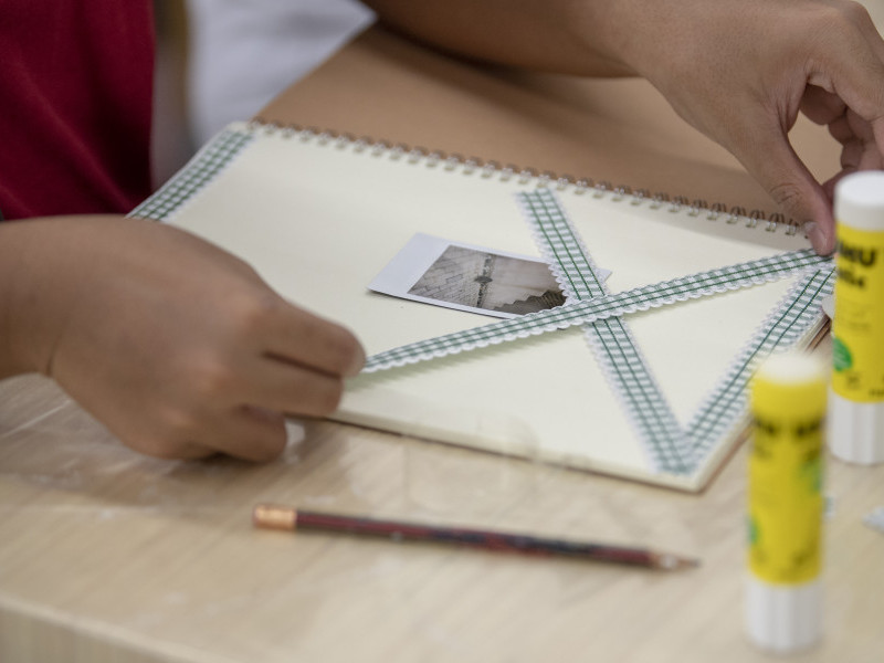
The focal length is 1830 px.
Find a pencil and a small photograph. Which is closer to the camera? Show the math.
Pencil: pixel (461, 537), depth ≈ 60.3 cm
Small photograph: pixel (469, 277), depth ≈ 74.1 cm
Comparison: 60.3 < 74.1
Answer: pencil
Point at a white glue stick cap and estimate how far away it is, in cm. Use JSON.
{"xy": [782, 614], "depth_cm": 55.4}
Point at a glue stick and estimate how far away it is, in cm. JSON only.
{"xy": [785, 504], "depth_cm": 53.5}
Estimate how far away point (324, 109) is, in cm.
88.4
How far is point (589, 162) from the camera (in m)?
0.839
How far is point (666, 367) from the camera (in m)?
0.682
